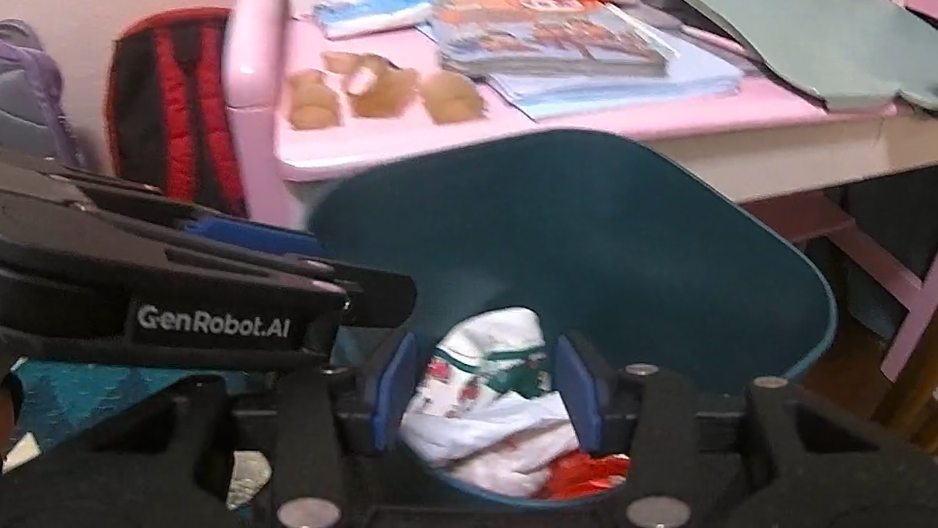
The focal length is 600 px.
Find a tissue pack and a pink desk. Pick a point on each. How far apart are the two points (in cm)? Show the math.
Tissue pack: at (372, 14), depth ≈ 57.0 cm
Pink desk: at (659, 126), depth ≈ 41.6 cm
Difference in the image plane ≈ 27.5 cm
Depth difference = 57.0 - 41.6 = 15.4 cm
Straight-line distance = √(difference in the image plane² + depth difference²) = √(27.5² + 15.4²) = 31.5 cm
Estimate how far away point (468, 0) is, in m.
0.625
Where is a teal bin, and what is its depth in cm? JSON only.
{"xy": [659, 221], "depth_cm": 37.1}
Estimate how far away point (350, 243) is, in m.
0.325
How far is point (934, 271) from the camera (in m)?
0.989
